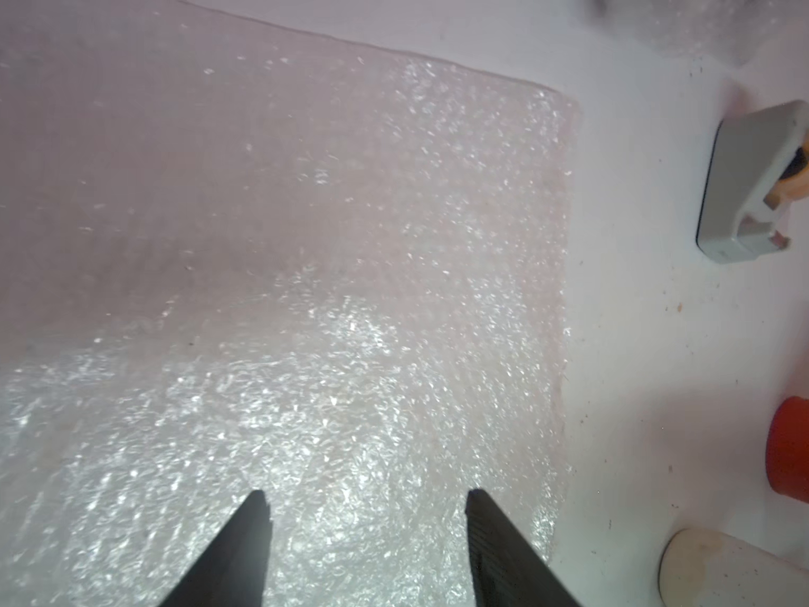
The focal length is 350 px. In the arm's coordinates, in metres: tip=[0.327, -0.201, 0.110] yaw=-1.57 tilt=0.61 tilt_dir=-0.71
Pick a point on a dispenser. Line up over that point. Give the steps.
Dispenser: at (746, 180)
Where the gripper would land: (289, 415)
Offset right in the image ≈ 0.363 m
Offset up in the image ≈ 0.144 m
Image right, in the arm's axes = (cos(yaw), sin(yaw)) = (cos(-1.57), sin(-1.57)) = (0.001, -1.000)
Image up, in the arm's axes = (-sin(yaw), cos(yaw)) = (1.000, 0.001)
Move = offset right * image right + offset up * image up = 0.363 * (0.001, -1.000) + 0.144 * (1.000, 0.001) = (0.144, -0.363) m
Target = tip + move = (0.327, -0.201) + (0.144, -0.363) = (0.471, -0.564) m
Length of the move = sqrt(0.144^2 + (-0.363)^2) = 0.391 m
Already lined up (within 0.02 m)? 0.391 >= 0.02, so no
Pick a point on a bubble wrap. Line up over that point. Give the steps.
Bubble wrap: at (295, 329)
Where the gripper would land: (289, 415)
Offset right in the image ≈ 0.003 m
Offset up in the image ≈ 0.040 m
Image right, in the arm's axes = (cos(yaw), sin(yaw)) = (cos(-1.57), sin(-1.57)) = (0.001, -1.000)
Image up, in the arm's axes = (-sin(yaw), cos(yaw)) = (1.000, 0.001)
Move = offset right * image right + offset up * image up = 0.003 * (0.001, -1.000) + 0.040 * (1.000, 0.001) = (0.040, -0.003) m
Target = tip + move = (0.327, -0.201) + (0.040, -0.003) = (0.367, -0.204) m
Length of the move = sqrt(0.040^2 + (-0.003)^2) = 0.040 m
Already lined up (within 0.02 m)? 0.040 >= 0.02, so no
